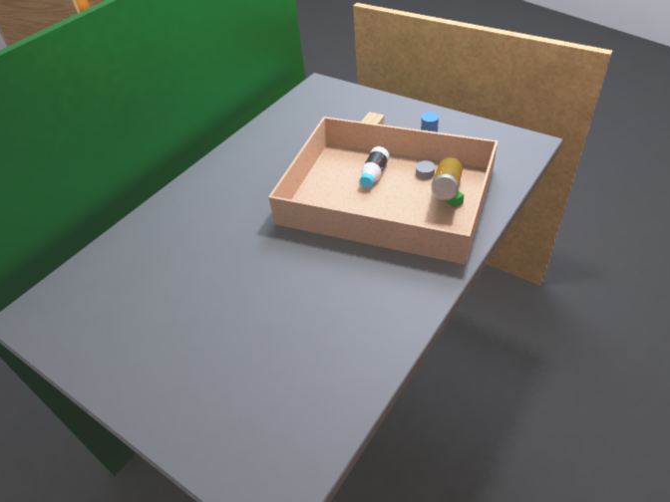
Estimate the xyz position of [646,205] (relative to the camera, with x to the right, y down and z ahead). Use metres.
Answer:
(1.247, -0.182, 2.160)

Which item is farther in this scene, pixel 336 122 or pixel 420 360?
pixel 336 122

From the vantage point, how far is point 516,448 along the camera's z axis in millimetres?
1527

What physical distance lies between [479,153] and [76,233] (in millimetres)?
889

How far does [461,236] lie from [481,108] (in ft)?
2.56

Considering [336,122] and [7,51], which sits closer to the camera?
[7,51]

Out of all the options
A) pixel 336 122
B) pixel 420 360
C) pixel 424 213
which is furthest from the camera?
pixel 336 122

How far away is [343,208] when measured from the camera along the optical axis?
114.3 centimetres

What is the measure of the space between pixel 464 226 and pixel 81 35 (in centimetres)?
81.7

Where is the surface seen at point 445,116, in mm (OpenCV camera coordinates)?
(278, -341, 1360)

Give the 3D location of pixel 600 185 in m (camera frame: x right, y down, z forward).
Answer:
(1.115, -0.274, 2.264)

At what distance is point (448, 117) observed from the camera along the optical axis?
4.449 ft

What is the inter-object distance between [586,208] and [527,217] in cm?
56.7

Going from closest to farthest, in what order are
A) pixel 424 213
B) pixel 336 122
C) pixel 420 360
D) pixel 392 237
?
pixel 420 360 < pixel 392 237 < pixel 424 213 < pixel 336 122

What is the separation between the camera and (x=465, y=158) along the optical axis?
120.1 cm

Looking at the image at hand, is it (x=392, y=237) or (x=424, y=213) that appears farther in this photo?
(x=424, y=213)

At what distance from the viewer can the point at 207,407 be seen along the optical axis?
2.778 ft

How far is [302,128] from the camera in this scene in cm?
137.2

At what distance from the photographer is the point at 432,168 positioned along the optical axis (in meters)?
1.18

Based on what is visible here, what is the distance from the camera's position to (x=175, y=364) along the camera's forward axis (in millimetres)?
909

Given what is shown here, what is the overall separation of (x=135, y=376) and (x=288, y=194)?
1.578 ft

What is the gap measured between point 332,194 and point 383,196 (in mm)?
111

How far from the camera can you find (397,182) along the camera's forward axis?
1188 mm
